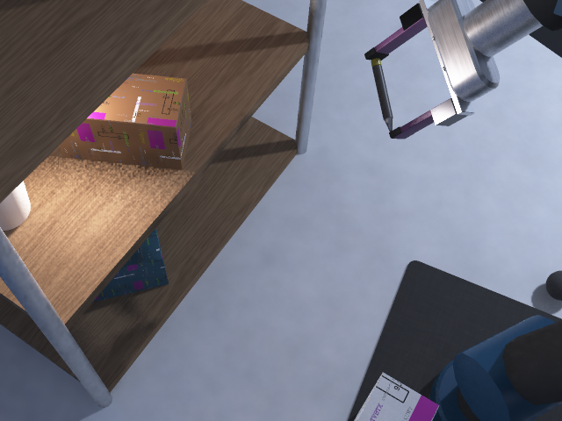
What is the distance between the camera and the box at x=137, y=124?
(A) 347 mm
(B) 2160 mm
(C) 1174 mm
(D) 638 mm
D
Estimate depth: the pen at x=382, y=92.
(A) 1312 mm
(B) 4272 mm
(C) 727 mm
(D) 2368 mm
C
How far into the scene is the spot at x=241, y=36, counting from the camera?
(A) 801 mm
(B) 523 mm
A
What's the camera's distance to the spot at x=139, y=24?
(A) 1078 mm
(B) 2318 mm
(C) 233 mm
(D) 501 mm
D
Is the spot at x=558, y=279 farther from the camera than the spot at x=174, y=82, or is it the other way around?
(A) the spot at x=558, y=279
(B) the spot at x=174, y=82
A
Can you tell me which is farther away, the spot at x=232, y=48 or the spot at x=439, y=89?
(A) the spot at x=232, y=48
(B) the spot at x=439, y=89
B
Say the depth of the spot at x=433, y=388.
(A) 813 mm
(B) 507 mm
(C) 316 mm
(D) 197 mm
A
